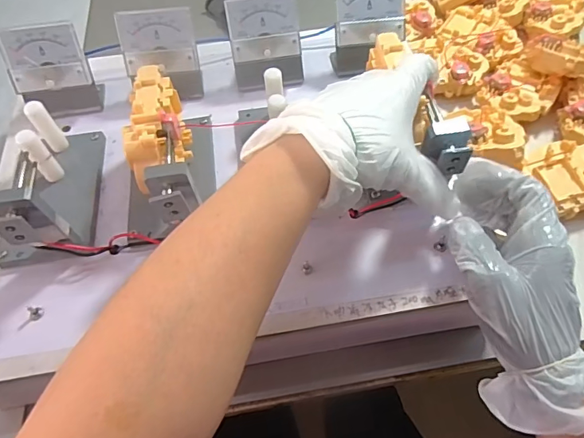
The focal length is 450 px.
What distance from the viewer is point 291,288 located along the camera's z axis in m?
0.332

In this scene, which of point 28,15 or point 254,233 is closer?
point 254,233

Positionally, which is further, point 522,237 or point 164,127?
point 164,127

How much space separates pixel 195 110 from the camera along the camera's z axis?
0.423m

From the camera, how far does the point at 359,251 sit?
1.128 feet

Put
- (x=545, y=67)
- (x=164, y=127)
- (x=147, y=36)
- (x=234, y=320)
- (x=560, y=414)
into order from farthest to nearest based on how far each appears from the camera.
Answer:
(x=545, y=67), (x=147, y=36), (x=164, y=127), (x=560, y=414), (x=234, y=320)

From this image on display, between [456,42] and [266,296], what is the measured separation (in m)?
0.433

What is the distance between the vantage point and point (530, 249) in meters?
0.276

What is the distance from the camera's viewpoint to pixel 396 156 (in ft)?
0.857

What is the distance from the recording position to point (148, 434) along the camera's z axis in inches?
6.88

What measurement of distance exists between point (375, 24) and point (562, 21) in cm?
26.8

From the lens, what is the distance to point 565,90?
0.481m

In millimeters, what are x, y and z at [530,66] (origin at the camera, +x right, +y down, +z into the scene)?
(261, -166, 481)

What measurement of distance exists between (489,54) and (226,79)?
0.303 meters

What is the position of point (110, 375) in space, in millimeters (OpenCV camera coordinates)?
(-68, 59, 177)

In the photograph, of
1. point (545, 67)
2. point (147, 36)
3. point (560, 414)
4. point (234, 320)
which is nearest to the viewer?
point (234, 320)

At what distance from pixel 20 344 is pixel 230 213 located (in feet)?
0.678

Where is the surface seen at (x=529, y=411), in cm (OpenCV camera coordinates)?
(14.0, 11.3, 27.2)

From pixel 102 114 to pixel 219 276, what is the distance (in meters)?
0.300

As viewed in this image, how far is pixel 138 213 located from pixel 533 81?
42.4cm

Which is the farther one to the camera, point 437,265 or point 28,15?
point 28,15

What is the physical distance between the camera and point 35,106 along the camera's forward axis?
354mm

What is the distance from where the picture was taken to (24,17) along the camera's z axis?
63.1 cm
